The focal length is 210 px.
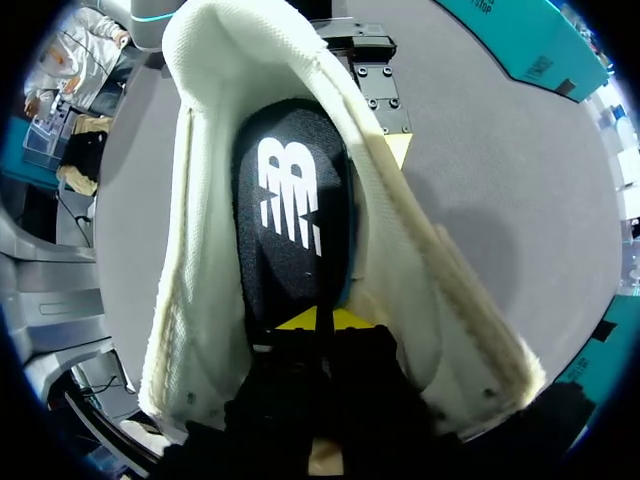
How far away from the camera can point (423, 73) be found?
140mm

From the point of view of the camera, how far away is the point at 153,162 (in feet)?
0.55

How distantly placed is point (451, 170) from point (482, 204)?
3.6 centimetres

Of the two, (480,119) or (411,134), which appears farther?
(480,119)

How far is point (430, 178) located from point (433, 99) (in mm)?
76

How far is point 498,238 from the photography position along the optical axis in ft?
0.40

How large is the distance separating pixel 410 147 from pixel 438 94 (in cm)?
6.9

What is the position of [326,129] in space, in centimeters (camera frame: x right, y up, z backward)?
(0.1, 5.6, -10.8)

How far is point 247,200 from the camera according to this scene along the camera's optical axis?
11.0cm

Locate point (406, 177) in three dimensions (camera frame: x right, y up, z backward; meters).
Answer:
(0.057, 0.037, -0.136)

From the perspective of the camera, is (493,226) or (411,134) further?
(493,226)

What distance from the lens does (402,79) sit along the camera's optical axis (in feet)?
0.47

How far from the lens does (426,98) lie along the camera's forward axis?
138 millimetres

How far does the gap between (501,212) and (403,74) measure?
14.4cm

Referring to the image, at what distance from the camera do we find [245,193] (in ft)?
0.36

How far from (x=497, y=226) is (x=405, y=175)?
86mm

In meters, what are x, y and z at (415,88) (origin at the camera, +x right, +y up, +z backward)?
(0.078, 0.122, -0.140)

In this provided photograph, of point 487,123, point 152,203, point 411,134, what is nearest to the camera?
point 411,134

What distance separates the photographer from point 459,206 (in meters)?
0.13

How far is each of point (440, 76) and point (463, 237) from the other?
151 mm

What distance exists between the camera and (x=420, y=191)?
13.4 centimetres

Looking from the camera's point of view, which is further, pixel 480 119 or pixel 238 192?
pixel 480 119

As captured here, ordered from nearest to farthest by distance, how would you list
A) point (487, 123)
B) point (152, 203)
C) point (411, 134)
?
point (411, 134) < point (487, 123) < point (152, 203)
